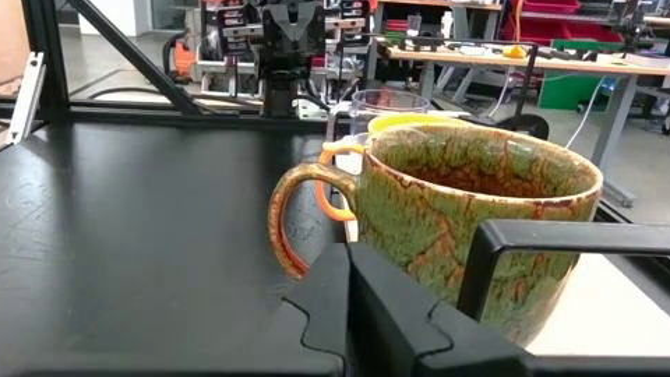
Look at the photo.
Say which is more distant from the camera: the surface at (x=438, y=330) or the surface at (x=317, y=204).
The surface at (x=317, y=204), by depth.
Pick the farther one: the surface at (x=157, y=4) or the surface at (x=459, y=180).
The surface at (x=157, y=4) is farther.
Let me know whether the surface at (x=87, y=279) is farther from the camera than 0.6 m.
nope
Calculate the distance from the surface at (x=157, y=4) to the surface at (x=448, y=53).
About 3.866 m.
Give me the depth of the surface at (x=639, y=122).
Approximately 4.094 m.
